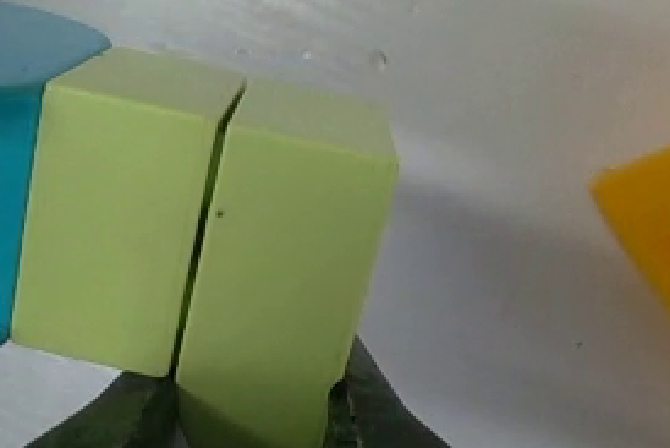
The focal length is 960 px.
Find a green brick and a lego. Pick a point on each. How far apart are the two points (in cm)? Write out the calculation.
Green brick: at (306, 177), depth ≈ 10.6 cm
Lego: at (133, 121), depth ≈ 10.5 cm
Gap in the image plane ≈ 2.0 cm
Depth gap = 10.6 - 10.5 = 0.1 cm
Distance = √(gap in the image plane² + depth gap²) = √(2.0² + 0.1²) = 2.0 cm
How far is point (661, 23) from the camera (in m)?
0.213
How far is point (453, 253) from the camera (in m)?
0.225
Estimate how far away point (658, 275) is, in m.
0.194
